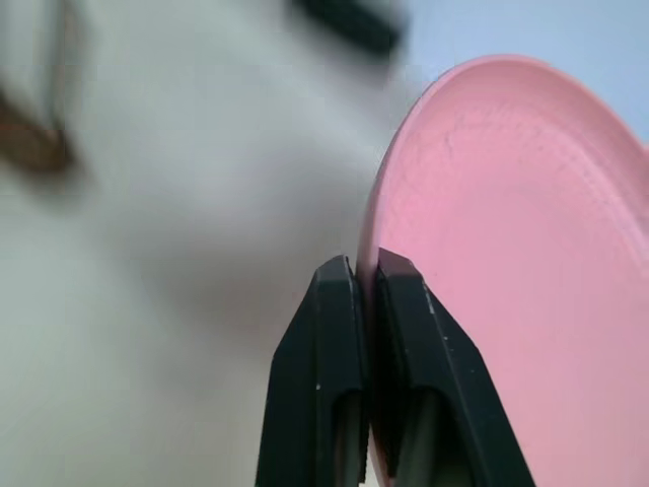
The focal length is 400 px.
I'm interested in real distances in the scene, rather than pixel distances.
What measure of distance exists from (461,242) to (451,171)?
0.085 ft

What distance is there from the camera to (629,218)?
200mm

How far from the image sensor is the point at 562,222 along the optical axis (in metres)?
0.18

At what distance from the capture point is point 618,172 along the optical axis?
7.49 inches

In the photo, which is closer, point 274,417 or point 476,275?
point 274,417

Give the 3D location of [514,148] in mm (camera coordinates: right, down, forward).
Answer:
(79, -39, 164)

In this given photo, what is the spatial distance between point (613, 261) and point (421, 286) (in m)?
0.16

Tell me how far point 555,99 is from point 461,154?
6.3cm

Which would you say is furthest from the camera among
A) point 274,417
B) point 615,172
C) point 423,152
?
point 615,172

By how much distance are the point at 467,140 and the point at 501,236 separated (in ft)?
0.13

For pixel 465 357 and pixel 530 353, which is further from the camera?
pixel 530 353

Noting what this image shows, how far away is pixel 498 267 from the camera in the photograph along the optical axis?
149 millimetres

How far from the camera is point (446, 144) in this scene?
144 mm

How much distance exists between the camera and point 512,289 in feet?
0.49

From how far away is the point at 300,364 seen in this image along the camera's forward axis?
6.4cm

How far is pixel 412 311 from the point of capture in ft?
0.23

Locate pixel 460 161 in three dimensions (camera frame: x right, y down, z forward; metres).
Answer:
(0.051, -0.030, 0.147)

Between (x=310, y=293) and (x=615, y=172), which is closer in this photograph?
(x=310, y=293)

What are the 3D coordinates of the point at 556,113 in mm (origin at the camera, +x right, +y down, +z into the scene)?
(103, -57, 175)

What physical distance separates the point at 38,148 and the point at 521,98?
0.23 m

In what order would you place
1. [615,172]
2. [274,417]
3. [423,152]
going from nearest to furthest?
[274,417]
[423,152]
[615,172]

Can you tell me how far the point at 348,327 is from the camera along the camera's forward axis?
0.219 feet
